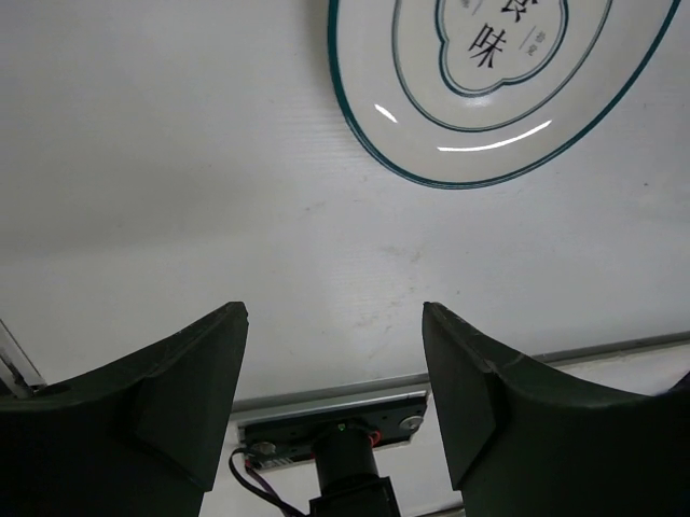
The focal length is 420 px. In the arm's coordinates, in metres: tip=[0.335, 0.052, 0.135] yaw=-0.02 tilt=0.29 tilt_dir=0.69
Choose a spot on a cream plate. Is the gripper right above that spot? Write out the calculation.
Cream plate: at (464, 94)
Going straight down, the gripper lands at: (291, 159)
Offset right in the picture ≈ 0.096 m
Offset up in the picture ≈ 0.031 m
Picture right, in the arm's axes = (cos(yaw), sin(yaw)) = (cos(-0.02), sin(-0.02)) = (1.000, -0.020)
Picture up, in the arm's axes = (-sin(yaw), cos(yaw)) = (0.020, 1.000)
Move = offset right * picture right + offset up * picture up = 0.096 * (1.000, -0.020) + 0.031 * (0.020, 1.000) = (0.097, 0.029) m
New position = tip + move = (0.335, 0.052) + (0.097, 0.029) = (0.432, 0.081) m
Length of the move = sqrt(0.097^2 + 0.029^2) = 0.101 m
Lined up (within 0.02 m)? 0.101 >= 0.02, so no
